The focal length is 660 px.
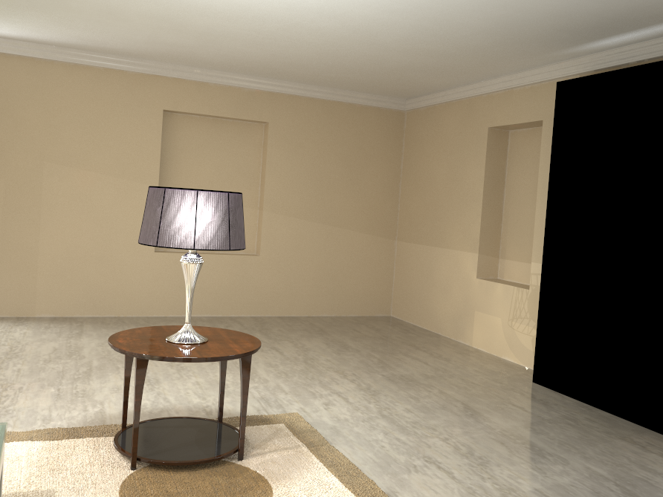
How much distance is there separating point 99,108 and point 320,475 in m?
4.29

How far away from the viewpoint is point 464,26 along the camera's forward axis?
13.7 ft

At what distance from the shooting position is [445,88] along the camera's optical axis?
20.6ft

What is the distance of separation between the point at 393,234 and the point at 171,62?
290cm

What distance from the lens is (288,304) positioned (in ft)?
22.2

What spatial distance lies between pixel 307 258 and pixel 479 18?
339cm

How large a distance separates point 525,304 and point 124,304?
356 centimetres

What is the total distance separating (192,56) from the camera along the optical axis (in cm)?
568

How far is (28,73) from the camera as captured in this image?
5.62m

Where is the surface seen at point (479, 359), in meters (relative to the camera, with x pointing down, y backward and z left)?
(0.90, -5.35, -1.19)

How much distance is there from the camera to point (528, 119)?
5.27m

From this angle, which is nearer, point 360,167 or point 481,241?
point 481,241

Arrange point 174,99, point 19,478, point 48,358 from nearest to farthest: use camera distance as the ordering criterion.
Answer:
1. point 19,478
2. point 48,358
3. point 174,99

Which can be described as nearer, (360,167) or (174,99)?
(174,99)

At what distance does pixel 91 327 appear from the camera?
18.1 ft

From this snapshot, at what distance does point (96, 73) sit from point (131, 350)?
3.90 metres

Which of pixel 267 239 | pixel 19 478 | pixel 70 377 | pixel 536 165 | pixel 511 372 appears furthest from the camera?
pixel 267 239

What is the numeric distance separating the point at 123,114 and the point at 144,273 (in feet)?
4.84

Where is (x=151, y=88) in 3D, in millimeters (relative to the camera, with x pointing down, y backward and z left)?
(-1482, -6034, 1657)

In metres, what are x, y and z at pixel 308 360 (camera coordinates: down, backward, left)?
(0.83, -4.92, 0.17)

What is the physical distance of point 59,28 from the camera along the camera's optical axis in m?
5.01

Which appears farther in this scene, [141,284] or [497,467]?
[141,284]

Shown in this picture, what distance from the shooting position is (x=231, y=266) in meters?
6.48
